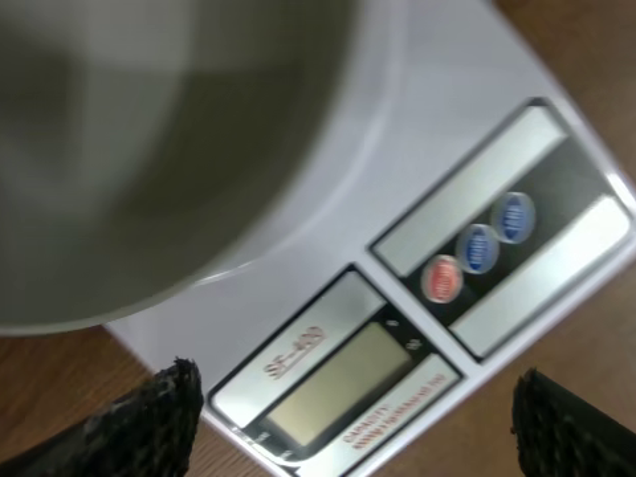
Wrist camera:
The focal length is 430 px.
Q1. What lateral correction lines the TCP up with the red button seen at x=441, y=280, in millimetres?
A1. 25 millimetres right.

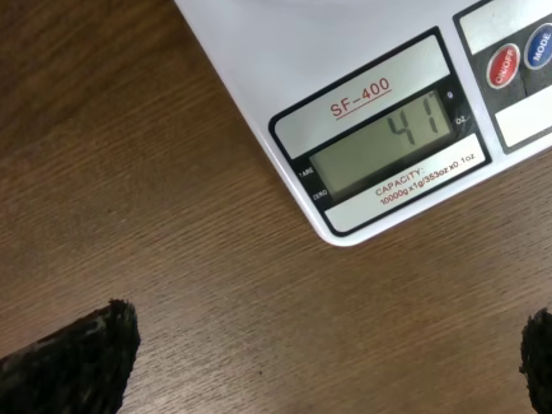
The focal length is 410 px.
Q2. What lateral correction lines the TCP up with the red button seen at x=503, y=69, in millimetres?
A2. 60 millimetres right.

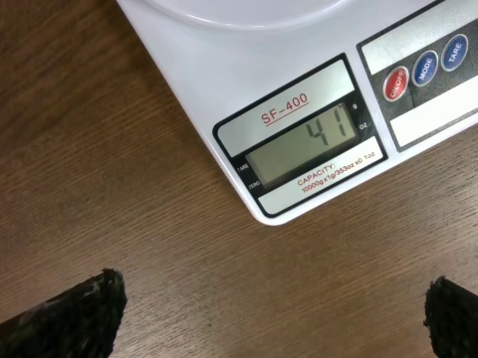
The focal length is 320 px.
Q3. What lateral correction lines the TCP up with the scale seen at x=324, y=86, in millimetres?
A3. 20 millimetres right.

